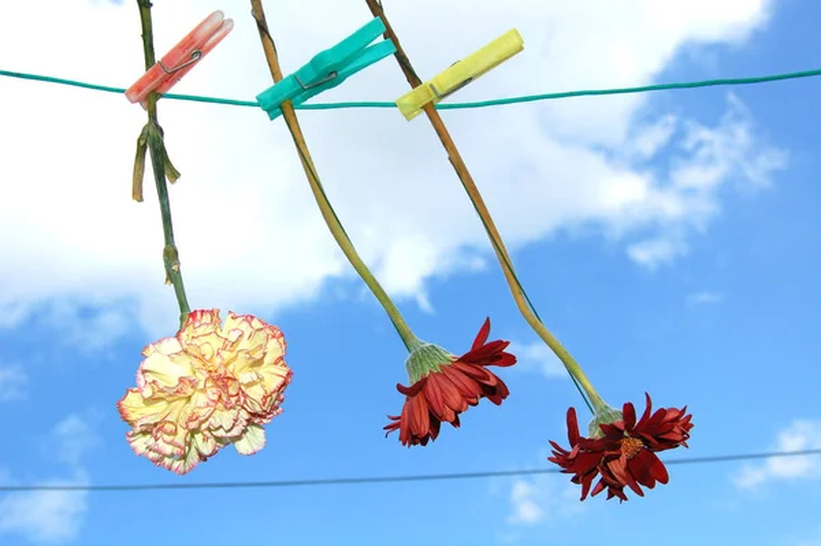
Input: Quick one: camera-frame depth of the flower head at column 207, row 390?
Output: Looks like 25.2 inches.
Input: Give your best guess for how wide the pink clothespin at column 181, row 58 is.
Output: About 0.5 inches across.
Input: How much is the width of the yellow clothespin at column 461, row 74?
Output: It measures about 0.5 inches.
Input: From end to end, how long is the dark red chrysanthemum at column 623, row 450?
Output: Maybe 2.5 inches.
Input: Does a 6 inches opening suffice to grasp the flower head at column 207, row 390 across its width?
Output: Yes.
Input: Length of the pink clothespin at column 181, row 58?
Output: I make the pink clothespin at column 181, row 58 about 2.6 inches.
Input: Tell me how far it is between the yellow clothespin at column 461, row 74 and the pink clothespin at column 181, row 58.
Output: approx 5.6 inches
